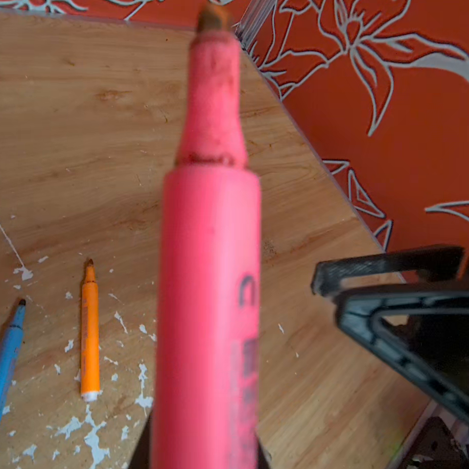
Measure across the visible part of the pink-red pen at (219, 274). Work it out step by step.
Physical size ≈ 1.4 cm
Edges: (160, 273), (259, 275)
Size in pixels = √((259 - 160)² + (275 - 273)²) = 99 px
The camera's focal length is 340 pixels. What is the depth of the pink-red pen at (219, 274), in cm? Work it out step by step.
Depth = focal length · physical size / size in pixels = 340 · 1.4 / 99 = 4.8 cm
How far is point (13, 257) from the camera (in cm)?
33.2
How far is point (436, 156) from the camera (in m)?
0.583
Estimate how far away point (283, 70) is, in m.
0.764
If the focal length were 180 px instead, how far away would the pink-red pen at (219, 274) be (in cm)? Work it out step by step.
Depth = focal length · physical size / size in pixels = 180 · 1.4 / 99 = 2.5 cm
